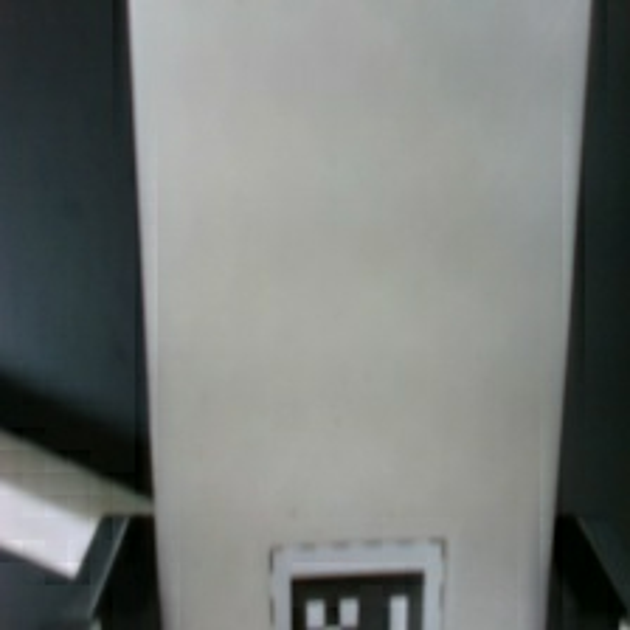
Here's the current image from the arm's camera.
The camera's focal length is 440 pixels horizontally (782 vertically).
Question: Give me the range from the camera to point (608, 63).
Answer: approx. 25.5 cm

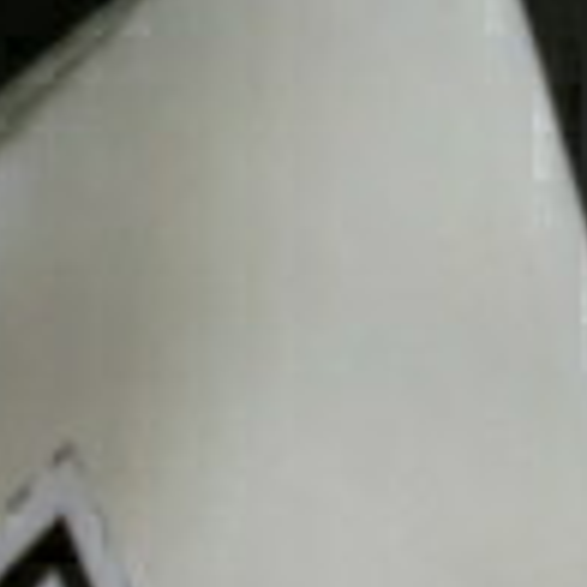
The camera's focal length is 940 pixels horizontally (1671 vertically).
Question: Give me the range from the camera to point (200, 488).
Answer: approx. 8.9 cm

